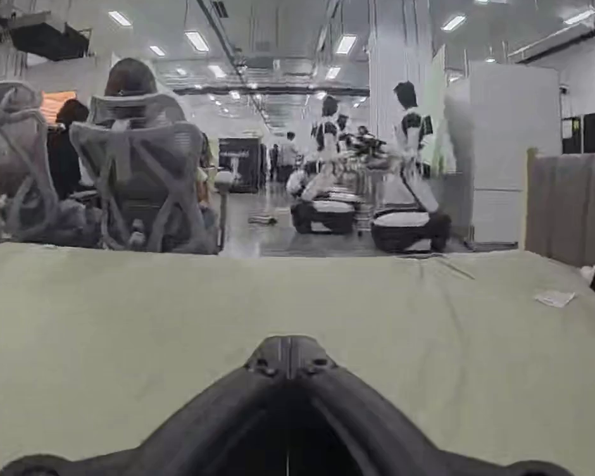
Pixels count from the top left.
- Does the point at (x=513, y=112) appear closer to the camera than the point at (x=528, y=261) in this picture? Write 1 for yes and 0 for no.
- 0
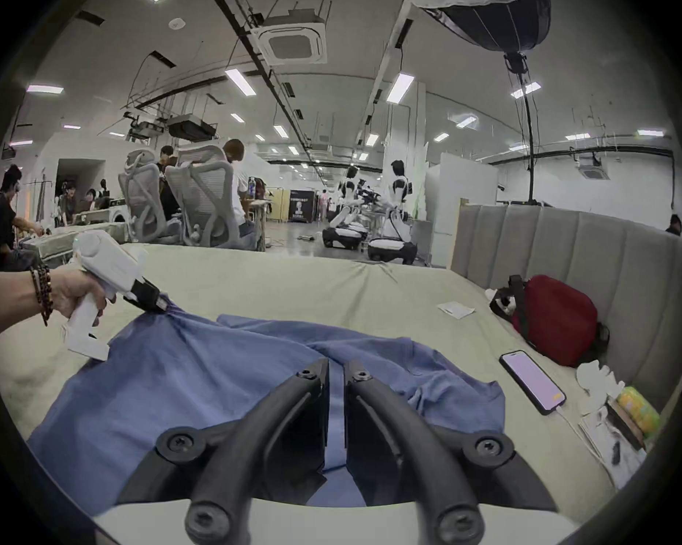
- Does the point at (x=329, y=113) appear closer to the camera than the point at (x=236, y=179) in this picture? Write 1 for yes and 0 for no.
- 0
